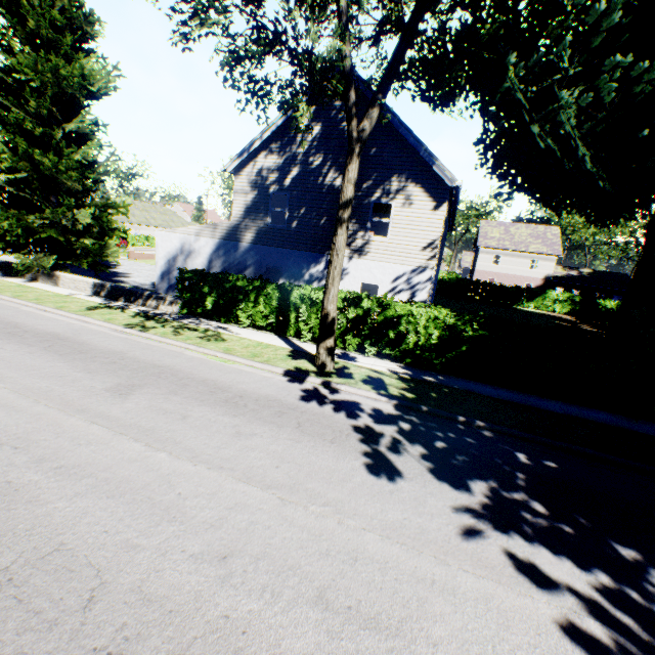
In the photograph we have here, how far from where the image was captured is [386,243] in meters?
14.4

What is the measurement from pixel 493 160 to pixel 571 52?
26.6 feet

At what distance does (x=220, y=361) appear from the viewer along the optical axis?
10.2 meters

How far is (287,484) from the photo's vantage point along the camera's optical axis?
5355 millimetres

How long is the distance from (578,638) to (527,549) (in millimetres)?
1124

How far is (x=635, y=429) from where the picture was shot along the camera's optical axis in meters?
8.99

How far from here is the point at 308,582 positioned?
3842 millimetres

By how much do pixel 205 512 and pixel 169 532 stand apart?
1.65 ft

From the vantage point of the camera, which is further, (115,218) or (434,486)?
(115,218)

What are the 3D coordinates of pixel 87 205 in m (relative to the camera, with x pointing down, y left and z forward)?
(-6.61, 12.96, 17.69)

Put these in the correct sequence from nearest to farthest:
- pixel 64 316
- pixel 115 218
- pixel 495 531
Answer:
1. pixel 495 531
2. pixel 64 316
3. pixel 115 218

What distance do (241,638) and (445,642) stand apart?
6.93 feet

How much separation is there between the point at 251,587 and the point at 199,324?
11.1m

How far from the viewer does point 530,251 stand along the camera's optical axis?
156 feet

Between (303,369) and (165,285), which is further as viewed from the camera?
(165,285)

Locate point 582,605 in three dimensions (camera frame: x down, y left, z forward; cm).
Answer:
(339, -312, 400)

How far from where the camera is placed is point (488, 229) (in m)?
51.6

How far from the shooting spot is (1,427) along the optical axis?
5820 millimetres

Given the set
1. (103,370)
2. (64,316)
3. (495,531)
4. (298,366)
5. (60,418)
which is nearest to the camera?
(495,531)

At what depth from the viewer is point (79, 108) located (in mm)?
16719

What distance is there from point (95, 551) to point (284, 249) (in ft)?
45.4

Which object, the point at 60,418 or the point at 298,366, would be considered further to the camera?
the point at 298,366

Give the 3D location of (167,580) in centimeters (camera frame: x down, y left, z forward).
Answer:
(283, 179, 366)
